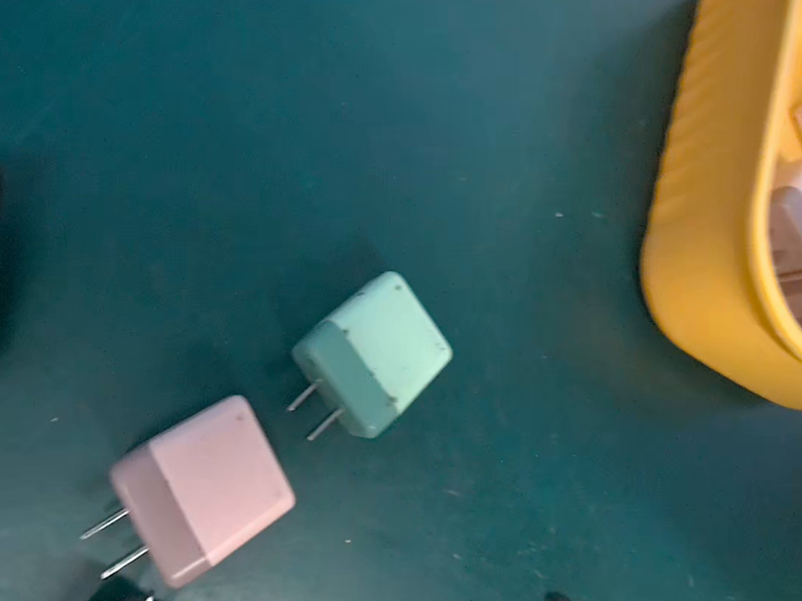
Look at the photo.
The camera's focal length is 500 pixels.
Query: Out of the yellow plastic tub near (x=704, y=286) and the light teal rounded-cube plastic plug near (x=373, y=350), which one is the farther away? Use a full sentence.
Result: Of the yellow plastic tub near (x=704, y=286) and the light teal rounded-cube plastic plug near (x=373, y=350), the one farther from the camera is the yellow plastic tub.
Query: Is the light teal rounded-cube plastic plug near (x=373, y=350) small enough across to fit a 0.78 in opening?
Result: No.
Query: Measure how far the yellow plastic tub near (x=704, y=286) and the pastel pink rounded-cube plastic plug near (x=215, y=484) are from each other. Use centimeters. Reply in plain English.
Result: Straight-line distance, the yellow plastic tub near (x=704, y=286) to the pastel pink rounded-cube plastic plug near (x=215, y=484): 20.1 cm.
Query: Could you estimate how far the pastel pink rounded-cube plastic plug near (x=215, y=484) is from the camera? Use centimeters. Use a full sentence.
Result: The distance between the lens and the pastel pink rounded-cube plastic plug near (x=215, y=484) is 15.5 cm.
